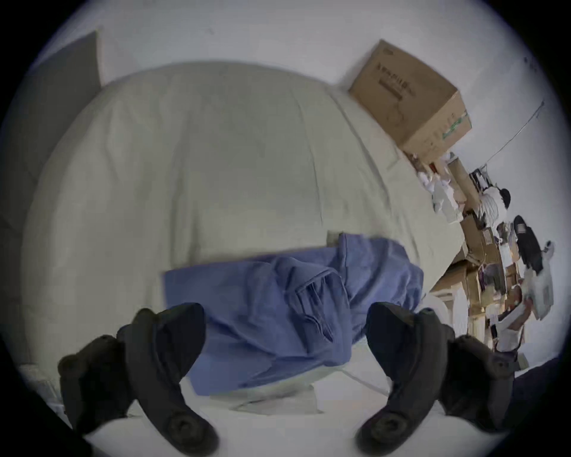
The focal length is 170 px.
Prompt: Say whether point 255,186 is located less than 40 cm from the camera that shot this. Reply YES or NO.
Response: YES

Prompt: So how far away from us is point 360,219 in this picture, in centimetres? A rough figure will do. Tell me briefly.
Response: Looks like 34 cm.

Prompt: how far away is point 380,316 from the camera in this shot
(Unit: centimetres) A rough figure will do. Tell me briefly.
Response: Its depth is about 8 cm.

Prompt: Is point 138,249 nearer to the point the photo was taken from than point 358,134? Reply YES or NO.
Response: YES

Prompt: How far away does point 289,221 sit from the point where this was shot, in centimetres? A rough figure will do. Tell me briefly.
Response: About 27 cm.

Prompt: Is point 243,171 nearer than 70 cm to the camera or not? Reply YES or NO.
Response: YES

